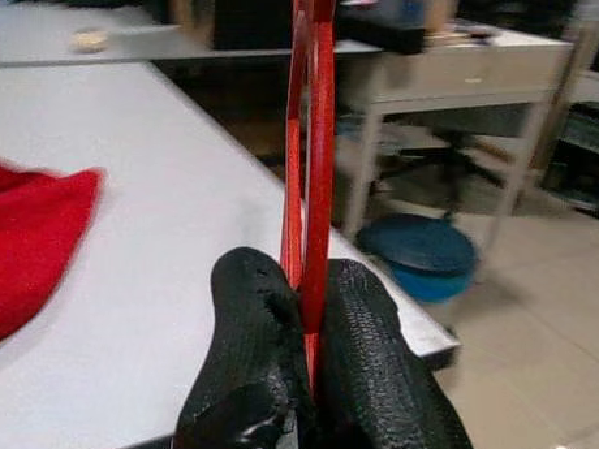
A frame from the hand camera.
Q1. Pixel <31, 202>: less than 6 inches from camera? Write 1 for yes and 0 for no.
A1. 0

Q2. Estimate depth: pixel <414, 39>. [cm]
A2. 100.3 centimeters

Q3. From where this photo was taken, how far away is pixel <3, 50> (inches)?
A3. 33.7 inches

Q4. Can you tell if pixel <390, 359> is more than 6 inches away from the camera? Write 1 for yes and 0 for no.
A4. 0

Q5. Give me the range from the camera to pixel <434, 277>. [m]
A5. 1.106 meters

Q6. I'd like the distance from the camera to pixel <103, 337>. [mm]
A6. 274 millimeters

